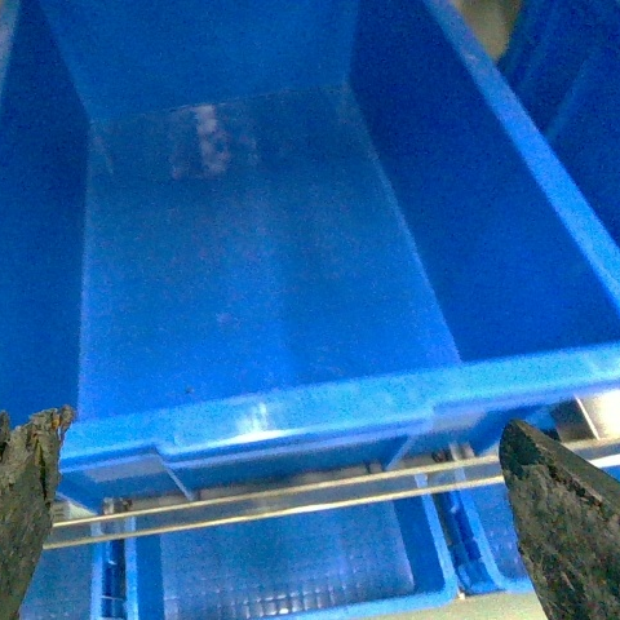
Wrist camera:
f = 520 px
Check: the large deep bright-blue plastic box at (278, 235) lies to the left of the end effector? Yes or no?
No

Report the distance the large deep bright-blue plastic box at (278, 235) lies ahead of the fingertips along the gripper's heading.
39.0 centimeters more.

